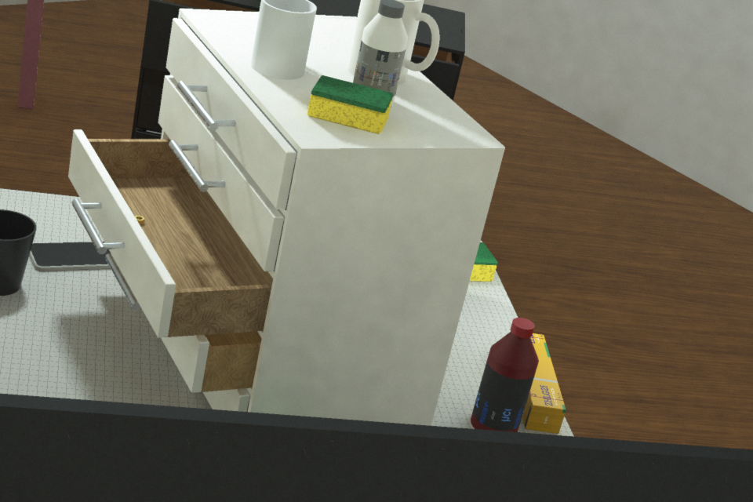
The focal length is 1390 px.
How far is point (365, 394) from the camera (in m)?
1.767
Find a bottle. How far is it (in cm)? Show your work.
Location: (383, 49)
Edges: (360, 46), (403, 56)
Span in pixels = sqrt((403 - 360)^2 + (56 - 46)^2) = 44 px
Real span ≈ 5.4 cm
Distance = focal length * real span / span in pixels = 1390 * 5.4 / 44 = 170.6 cm
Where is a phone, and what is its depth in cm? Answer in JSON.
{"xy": [67, 256], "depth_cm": 205.2}
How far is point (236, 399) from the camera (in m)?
1.708
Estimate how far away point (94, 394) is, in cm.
177.4
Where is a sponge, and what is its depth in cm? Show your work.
Location: (350, 104)
Edges: (311, 94), (388, 114)
Span in pixels = sqrt((388 - 311)^2 + (114 - 94)^2) = 80 px
Real span ≈ 9.2 cm
Distance = focal length * real span / span in pixels = 1390 * 9.2 / 80 = 159.8 cm
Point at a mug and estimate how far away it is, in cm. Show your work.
Location: (283, 38)
Edges: (256, 33), (310, 42)
Span in pixels = sqrt((310 - 256)^2 + (42 - 33)^2) = 55 px
Real span ≈ 6.7 cm
Distance = focal length * real span / span in pixels = 1390 * 6.7 / 55 = 169.3 cm
